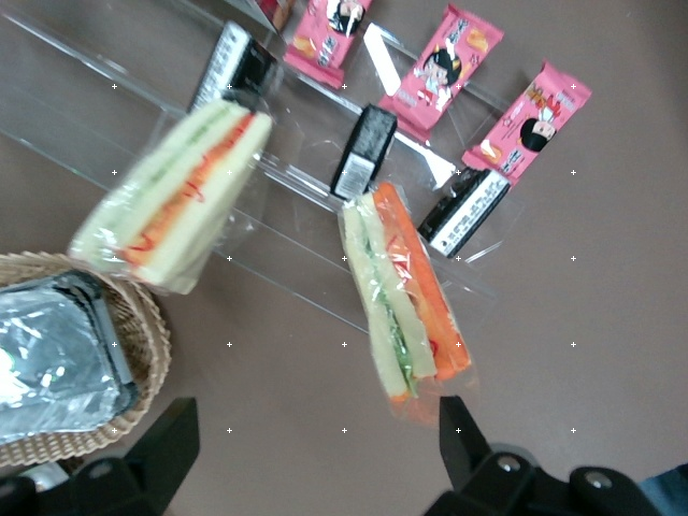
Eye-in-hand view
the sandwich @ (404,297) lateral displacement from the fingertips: 0.043 meters to the right.
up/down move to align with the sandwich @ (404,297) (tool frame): 0.018 meters up.
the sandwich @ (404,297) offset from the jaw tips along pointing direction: 0.098 meters.
